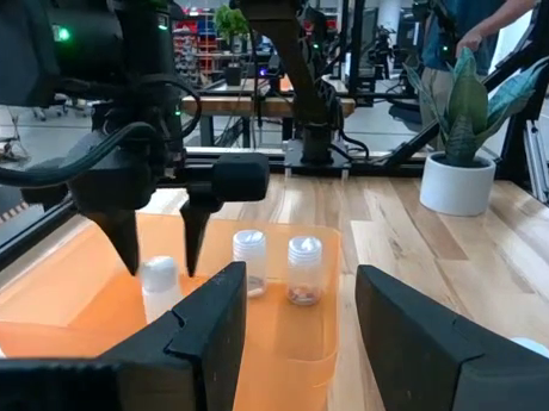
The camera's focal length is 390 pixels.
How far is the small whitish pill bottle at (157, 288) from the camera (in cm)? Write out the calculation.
Real size ≈ 3.2 cm
Opposite edges: (142, 291), (180, 286)
Size in the image = √((180 - 142)² + (291 - 286)²) = 38 px
Distance from the camera = focal length × real size / size in the image = 390 × 3.2 / 38 = 32.8 cm
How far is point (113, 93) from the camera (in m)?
0.249
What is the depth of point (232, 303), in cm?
8.6
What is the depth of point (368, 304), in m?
0.097
